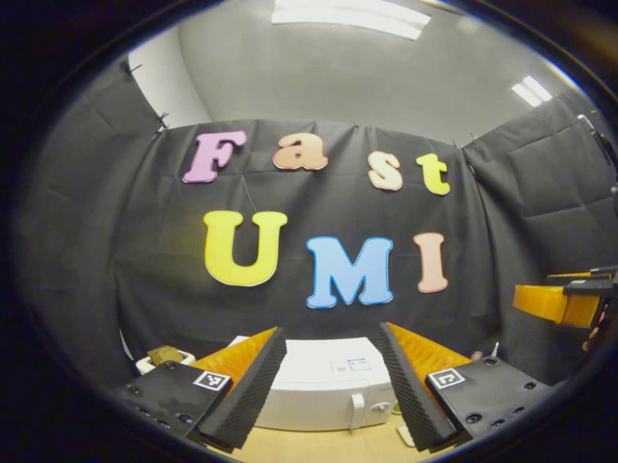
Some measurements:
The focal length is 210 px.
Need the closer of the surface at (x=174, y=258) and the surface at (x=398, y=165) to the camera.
the surface at (x=174, y=258)
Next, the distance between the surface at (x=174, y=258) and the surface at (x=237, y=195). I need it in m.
0.408 m
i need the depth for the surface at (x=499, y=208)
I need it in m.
0.735 m
